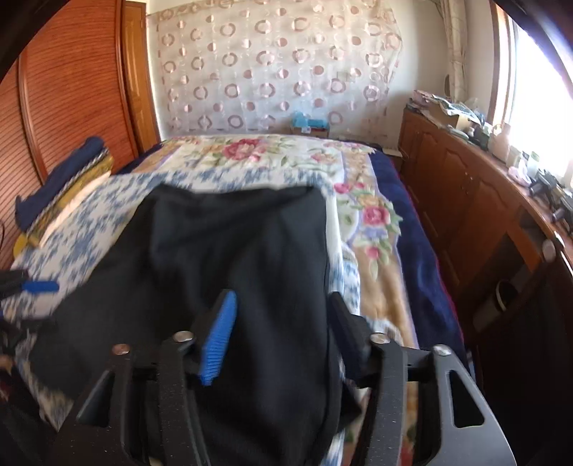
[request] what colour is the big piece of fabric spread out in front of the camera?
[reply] the fabric is black.
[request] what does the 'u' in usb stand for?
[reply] universal
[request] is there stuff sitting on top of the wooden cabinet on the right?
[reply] yes, there is
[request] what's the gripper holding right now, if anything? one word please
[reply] nothing
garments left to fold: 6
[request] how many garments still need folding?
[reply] 6 garments
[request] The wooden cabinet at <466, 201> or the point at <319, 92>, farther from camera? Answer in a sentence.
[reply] The point at <319, 92> is deeper.
